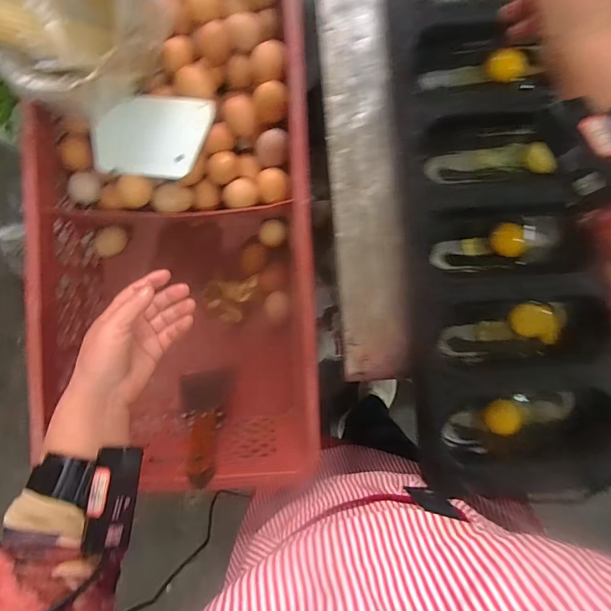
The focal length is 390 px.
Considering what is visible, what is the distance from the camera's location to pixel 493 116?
0.39 meters

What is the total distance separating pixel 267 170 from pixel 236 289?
0.18 m

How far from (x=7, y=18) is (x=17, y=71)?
0.05 m

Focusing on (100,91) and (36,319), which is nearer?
(100,91)

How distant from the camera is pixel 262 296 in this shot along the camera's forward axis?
1.972 ft

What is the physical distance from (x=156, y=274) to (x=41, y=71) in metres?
0.24

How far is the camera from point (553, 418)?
18.40 inches

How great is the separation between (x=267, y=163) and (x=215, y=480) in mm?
391

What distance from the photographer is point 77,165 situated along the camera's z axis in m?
0.48

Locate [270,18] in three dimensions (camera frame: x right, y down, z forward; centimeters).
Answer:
(-4.6, -37.6, 47.5)

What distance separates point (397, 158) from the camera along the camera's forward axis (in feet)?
1.44

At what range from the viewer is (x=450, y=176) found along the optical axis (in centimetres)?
44.6

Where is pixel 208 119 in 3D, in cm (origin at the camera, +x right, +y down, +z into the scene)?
(-11.6, -22.1, 43.7)

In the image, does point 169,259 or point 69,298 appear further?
point 169,259

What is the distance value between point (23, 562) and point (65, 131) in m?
0.45

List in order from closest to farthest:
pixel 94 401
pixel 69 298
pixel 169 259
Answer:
pixel 94 401 < pixel 69 298 < pixel 169 259

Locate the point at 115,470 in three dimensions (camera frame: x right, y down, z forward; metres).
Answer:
(-0.146, 0.124, 0.302)

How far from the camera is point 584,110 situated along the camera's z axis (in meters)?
0.26

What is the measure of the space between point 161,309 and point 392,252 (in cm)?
26.3

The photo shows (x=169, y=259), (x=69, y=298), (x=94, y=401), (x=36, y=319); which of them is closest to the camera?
(x=94, y=401)

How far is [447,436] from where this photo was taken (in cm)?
46.4

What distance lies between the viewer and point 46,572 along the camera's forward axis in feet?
0.92

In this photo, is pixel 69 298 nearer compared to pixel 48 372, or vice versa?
pixel 48 372
